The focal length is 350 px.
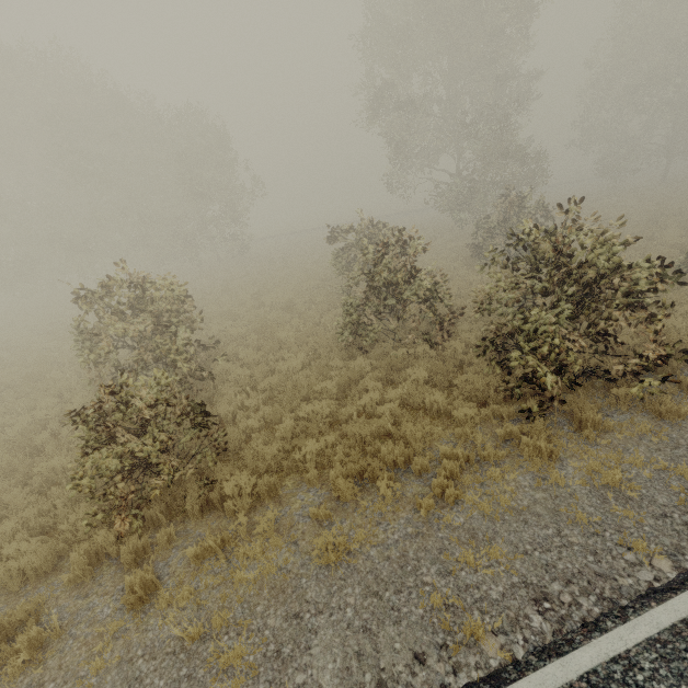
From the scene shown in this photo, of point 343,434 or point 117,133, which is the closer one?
point 343,434

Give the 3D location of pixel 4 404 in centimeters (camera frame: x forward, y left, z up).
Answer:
(1143, 1110, -199)

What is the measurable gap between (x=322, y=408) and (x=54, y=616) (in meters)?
5.23

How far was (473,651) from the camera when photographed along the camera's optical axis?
367 cm

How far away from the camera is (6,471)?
7612mm

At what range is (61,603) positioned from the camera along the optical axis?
491 cm

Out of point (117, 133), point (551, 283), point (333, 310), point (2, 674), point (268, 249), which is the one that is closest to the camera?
point (2, 674)

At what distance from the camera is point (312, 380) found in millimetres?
8750

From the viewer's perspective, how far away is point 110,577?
5.15 meters

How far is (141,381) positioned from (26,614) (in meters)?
3.31

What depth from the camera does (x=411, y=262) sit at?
9.60 metres

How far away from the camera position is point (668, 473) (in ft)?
17.3

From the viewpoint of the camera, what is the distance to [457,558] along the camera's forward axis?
182 inches

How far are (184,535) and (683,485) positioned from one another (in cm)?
759

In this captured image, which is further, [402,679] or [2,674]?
[2,674]

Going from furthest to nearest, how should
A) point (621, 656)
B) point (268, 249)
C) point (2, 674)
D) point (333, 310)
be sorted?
point (268, 249), point (333, 310), point (2, 674), point (621, 656)

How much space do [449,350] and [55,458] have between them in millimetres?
9752

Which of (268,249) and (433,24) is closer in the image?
(433,24)

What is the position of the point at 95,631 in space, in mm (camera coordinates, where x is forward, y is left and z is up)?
(4455, 3177, -3683)

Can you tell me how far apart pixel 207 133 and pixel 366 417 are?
27.4 meters

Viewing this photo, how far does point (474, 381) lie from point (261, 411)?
5091 millimetres

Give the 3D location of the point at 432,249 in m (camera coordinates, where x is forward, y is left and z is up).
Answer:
(21.70, -5.45, 5.84)

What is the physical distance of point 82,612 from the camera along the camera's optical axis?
4.72m
